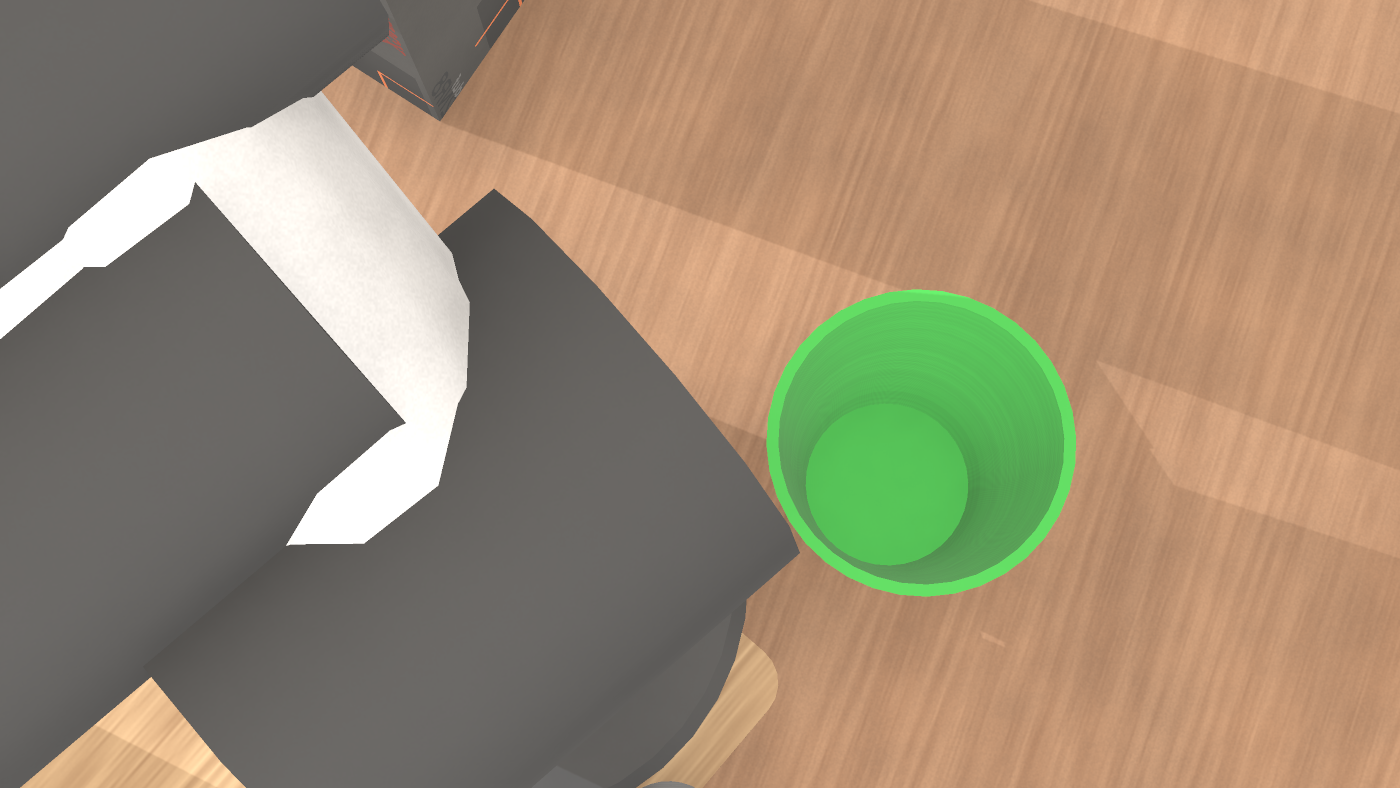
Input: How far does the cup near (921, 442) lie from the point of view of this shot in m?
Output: 0.602
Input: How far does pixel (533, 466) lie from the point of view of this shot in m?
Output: 0.392
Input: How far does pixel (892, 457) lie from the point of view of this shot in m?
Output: 0.601
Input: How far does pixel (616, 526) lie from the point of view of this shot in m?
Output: 0.397
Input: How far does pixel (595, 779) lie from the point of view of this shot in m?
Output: 0.556
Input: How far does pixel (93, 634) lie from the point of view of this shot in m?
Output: 0.367
